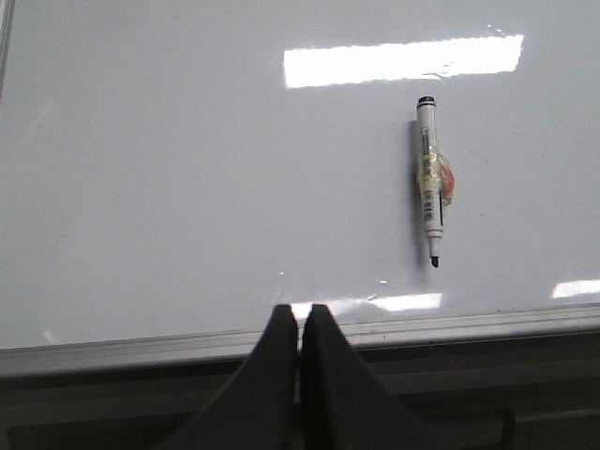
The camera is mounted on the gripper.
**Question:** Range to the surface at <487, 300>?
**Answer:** 34.9 centimeters.

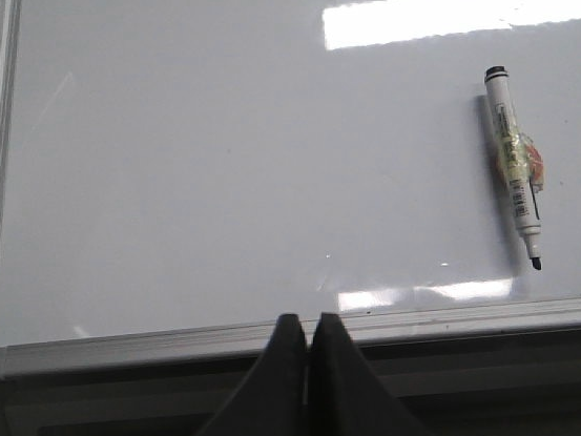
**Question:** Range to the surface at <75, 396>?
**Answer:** 34.2 centimeters.

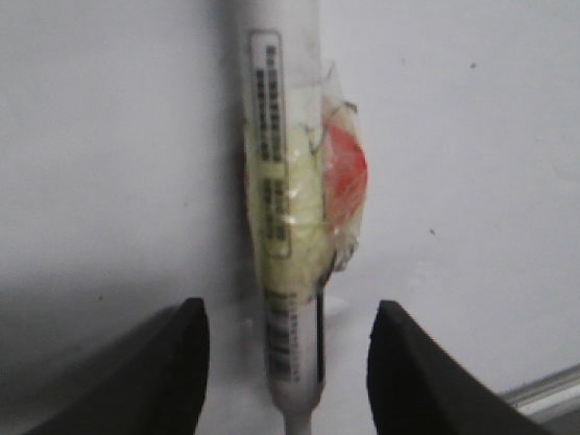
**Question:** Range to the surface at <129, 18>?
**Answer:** 10.0 centimeters.

